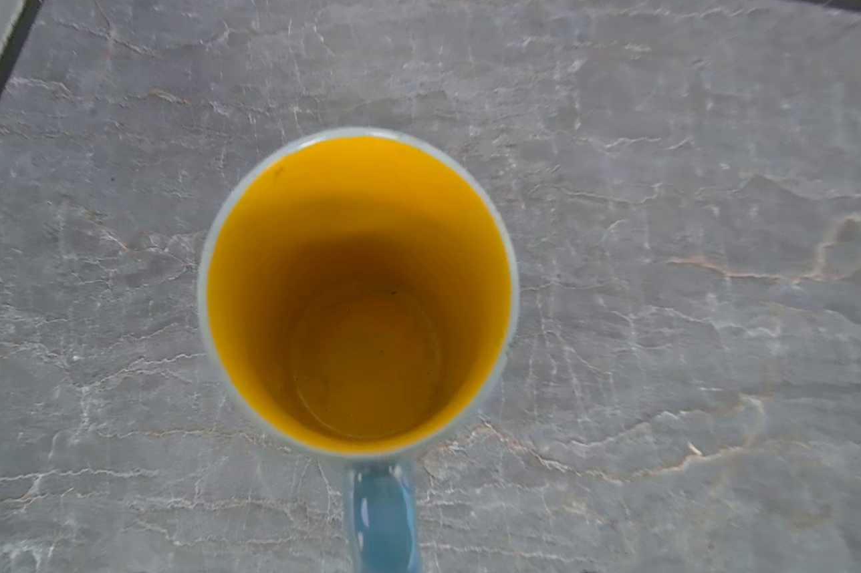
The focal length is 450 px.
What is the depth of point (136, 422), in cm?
22.5
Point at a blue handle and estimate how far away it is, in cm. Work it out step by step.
Position in the image: (384, 541)
Endpoints: (349, 542), (417, 535)
Apparent size = √((417 − 349)² + (542 − 535)²) = 68 px
True size ≈ 1.8 cm
Depth = focal length × true size / apparent size = 450 × 1.8 / 68 = 11.9 cm
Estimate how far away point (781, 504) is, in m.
0.214
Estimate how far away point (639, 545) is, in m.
0.211
